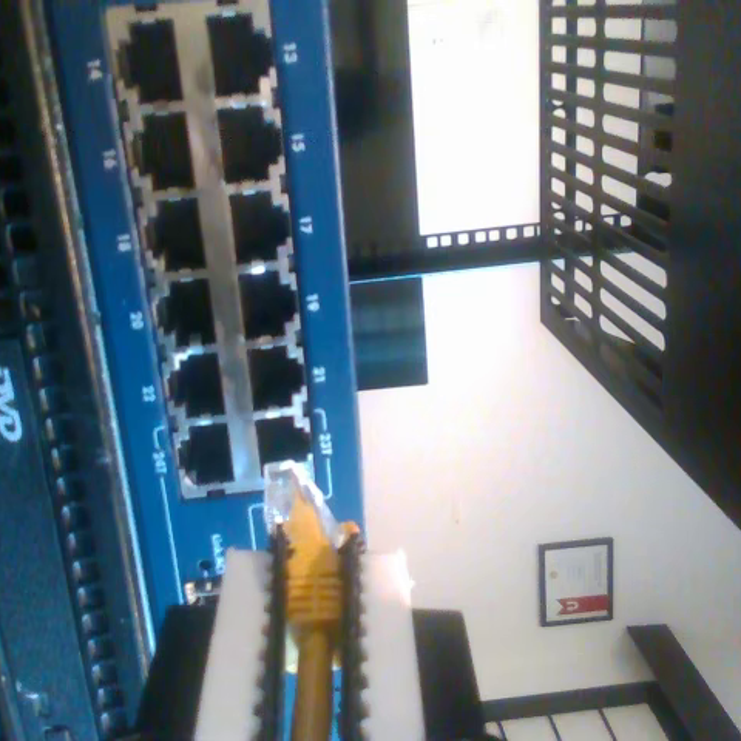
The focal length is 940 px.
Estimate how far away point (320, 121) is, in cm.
15.9
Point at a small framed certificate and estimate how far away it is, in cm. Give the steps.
Position in the image: (576, 581)
Edges: (540, 582), (612, 581)
Size in the image = √((612 − 540)² + (582 − 581)²) = 72 px
Actual size ≈ 29.6 cm
Distance from the camera = focal length × actual size / size in the image = 940 × 29.6 / 72 = 386.4 cm
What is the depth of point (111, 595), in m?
0.174
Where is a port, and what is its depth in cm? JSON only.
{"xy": [280, 442], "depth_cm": 17.9}
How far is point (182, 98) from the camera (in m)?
0.156
